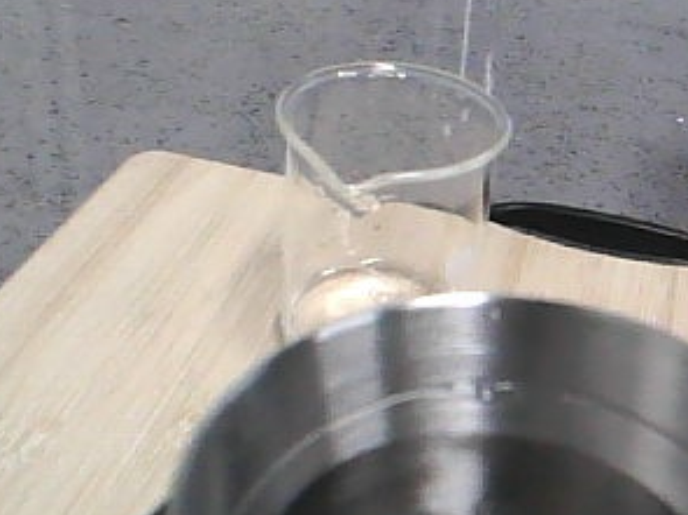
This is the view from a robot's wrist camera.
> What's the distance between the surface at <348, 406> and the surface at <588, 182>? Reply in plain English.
Measured point to point, the surface at <348, 406> and the surface at <588, 182> are 28.5cm apart.
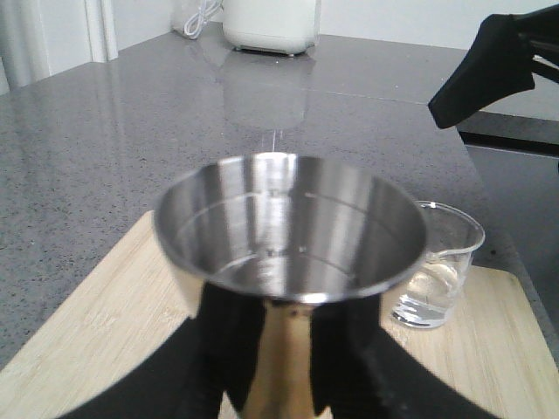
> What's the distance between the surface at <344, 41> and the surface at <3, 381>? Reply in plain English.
Measured point to point, the surface at <344, 41> and the surface at <3, 381> are 111.2cm apart.
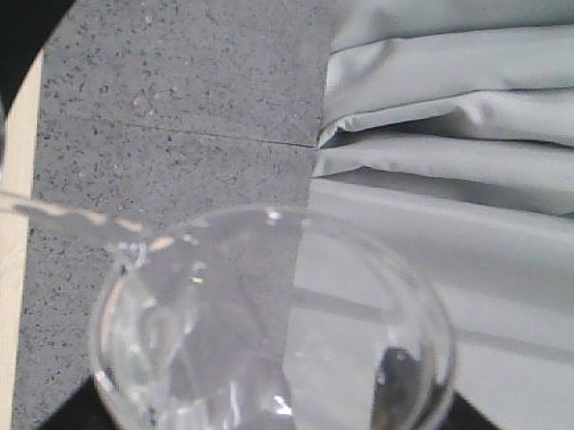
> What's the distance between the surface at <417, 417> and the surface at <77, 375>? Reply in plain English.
Measured point to point, the surface at <417, 417> and the surface at <77, 375> are 30.5cm apart.
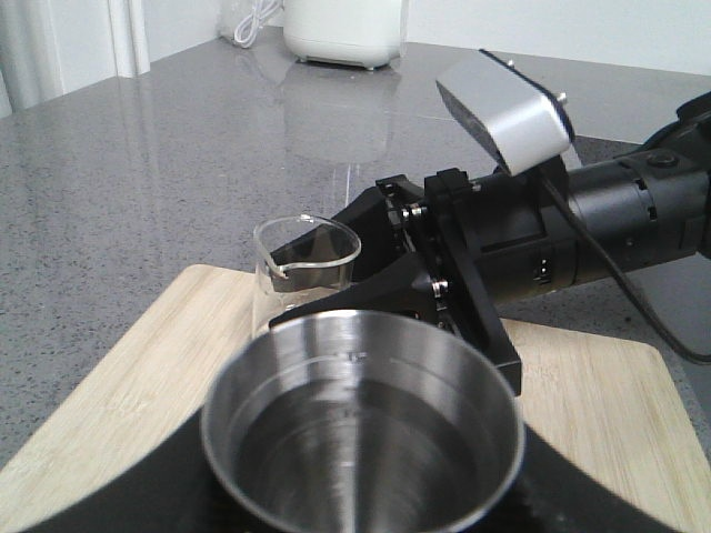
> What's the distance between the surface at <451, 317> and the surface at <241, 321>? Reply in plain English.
Measured point to point, the surface at <451, 317> and the surface at <241, 321> are 12.5cm apart.
